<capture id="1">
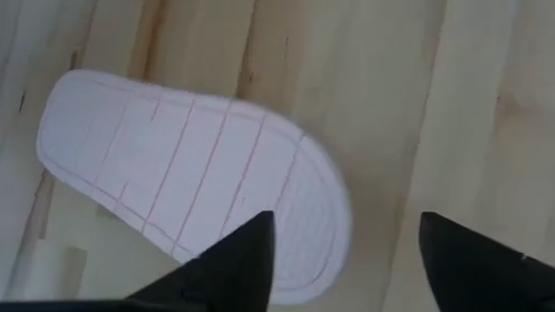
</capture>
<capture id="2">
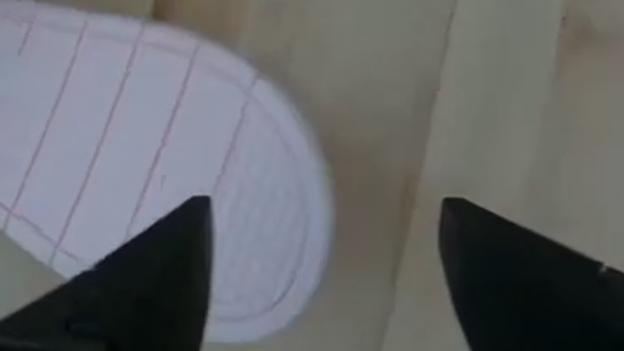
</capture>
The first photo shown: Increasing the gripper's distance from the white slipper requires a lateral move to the right.
